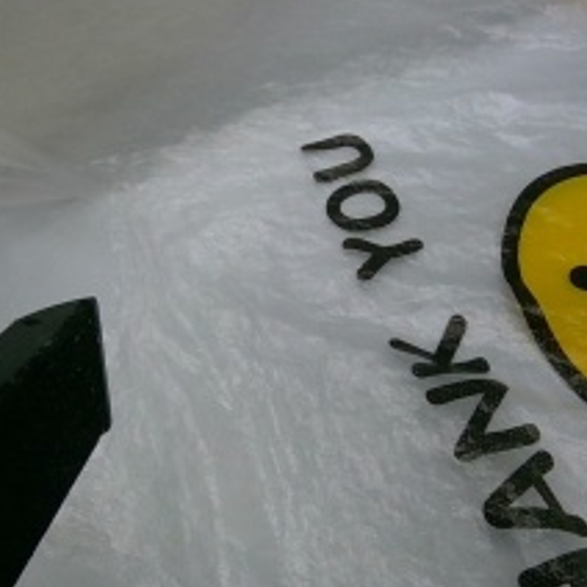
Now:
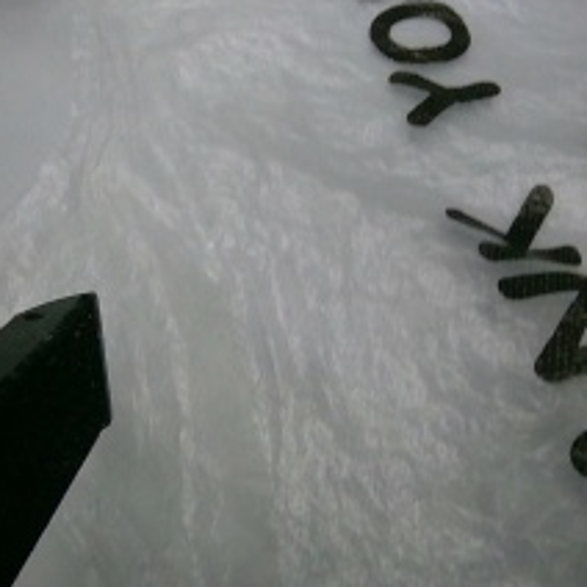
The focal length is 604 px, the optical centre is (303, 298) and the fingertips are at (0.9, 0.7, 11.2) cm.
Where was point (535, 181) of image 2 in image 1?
[453, 312]
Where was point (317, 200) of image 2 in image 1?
[296, 343]
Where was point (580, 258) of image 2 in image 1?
[488, 366]
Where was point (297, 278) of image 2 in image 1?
[287, 402]
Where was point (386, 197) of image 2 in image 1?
[345, 335]
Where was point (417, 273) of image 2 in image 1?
[370, 391]
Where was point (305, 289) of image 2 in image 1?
[293, 410]
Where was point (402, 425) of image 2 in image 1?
[368, 501]
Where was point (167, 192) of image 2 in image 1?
[189, 347]
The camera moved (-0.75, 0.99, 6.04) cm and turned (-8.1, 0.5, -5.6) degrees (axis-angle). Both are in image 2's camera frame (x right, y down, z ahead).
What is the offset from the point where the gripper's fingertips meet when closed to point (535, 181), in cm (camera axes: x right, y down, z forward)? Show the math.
Match in image 1: (453, 312)
Lens distortion: small
Corrected for the turn = (453, 312) rotated by (8.1, -0.5, 5.6) degrees = (450, 241)
Disparity in x = 450 - 535 = -85 px
Pixels from centre = 450 - 303 = 147 px
Depth = (focal length * move right - pixels from centre * move ahead) / disparity = (604 * (-0.75) - 147 * 6.04) / (-85) = (-453 - 887.88) / (-85) = -1340.88 / (-85) = 15.8 cm
Right of the camera = (x - centre x) * depth / focal length = (535 - 303) * 15.8 / 604 = 6.1 cm
Down from the camera = (y - centre y) * depth / focal length = (181 - 298) * 15.8 / 604 = -3.1 cm
Offset = (right, down, depth) - fingertips = (6.1, -3.1, 15.8) - (0.9, 0.7, 11.2) = (5.2, -3.8, 4.6) cm
Would closing now pinch that exact spot? no
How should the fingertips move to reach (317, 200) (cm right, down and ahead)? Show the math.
Match in image 1: (296, 343)
Lens distortion: small
Corrected for the turn = (296, 343) rotated by (8.1, -0.5, 5.6) degrees = (291, 256)
Disparity in y = 256 - 200 = 56 px
Pixels from centre = 256 - 298 = -42 px
Depth = (focal length * move down - pixels from centre * move ahead) / disparity = (604 * 0.99 - (-42) * 6.04) / 56 = (597.96 - (-253.68)) / 56 = 851.64 / 56 = 15.2 cm
Right of the camera = (x - centre x) * depth / focal length = (317 - 303) * 15.2 / 604 = 0.4 cm
Down from the camera = (y - centre y) * depth / focal length = (200 - 298) * 15.2 / 604 = -2.5 cm
Offset = (right, down, depth) - fingertips = (0.4, -2.5, 15.2) - (0.9, 0.7, 11.2) = (-0.5, -3.2, 4.0) cm
Would closing now pinch that exact spot? no
